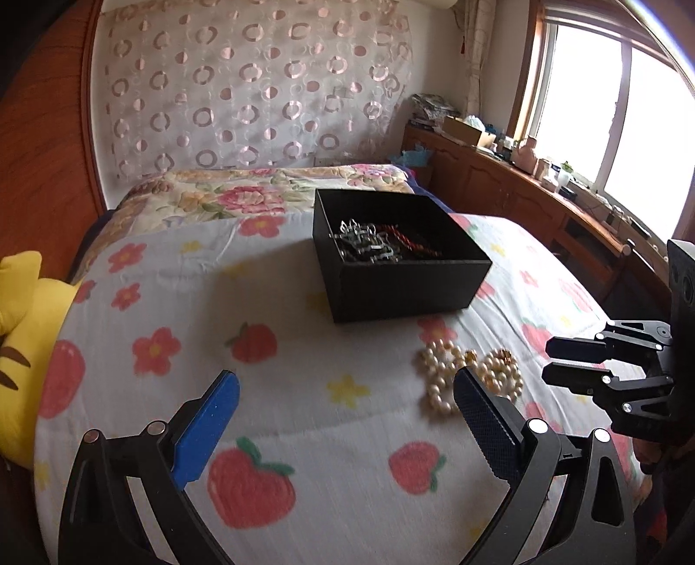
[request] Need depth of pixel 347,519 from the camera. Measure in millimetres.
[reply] 105 mm
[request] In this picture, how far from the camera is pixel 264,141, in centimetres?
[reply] 165 cm
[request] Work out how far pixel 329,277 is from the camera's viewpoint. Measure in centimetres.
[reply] 21 cm
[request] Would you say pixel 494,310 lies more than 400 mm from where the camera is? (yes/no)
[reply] no
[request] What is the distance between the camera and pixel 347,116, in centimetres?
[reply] 171 cm
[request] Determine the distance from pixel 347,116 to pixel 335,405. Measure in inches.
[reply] 83 in
